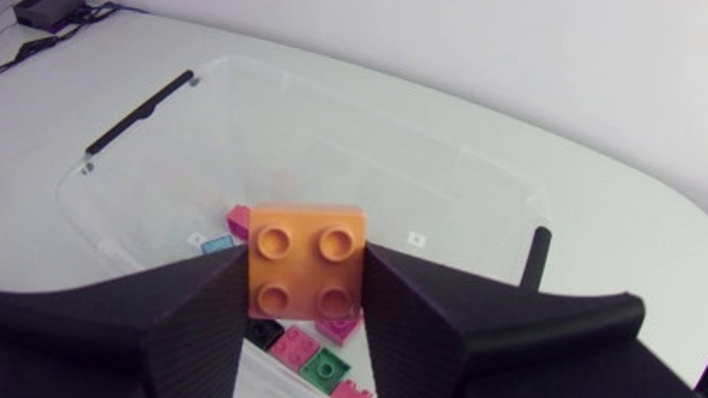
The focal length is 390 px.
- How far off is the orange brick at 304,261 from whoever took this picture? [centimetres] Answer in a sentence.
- The orange brick at 304,261 appears at a camera distance of 9.8 centimetres.
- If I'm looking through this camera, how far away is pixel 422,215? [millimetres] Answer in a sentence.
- In this image, the depth of pixel 422,215 is roughly 300 millimetres.
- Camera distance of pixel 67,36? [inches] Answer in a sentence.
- Looking through the camera, pixel 67,36 is about 24.5 inches away.
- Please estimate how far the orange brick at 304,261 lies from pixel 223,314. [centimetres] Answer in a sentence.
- The orange brick at 304,261 and pixel 223,314 are 2.8 centimetres apart.
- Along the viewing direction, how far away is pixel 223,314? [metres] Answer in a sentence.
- In camera coordinates, pixel 223,314 has a depth of 0.075 metres.
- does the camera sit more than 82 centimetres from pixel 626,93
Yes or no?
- No.
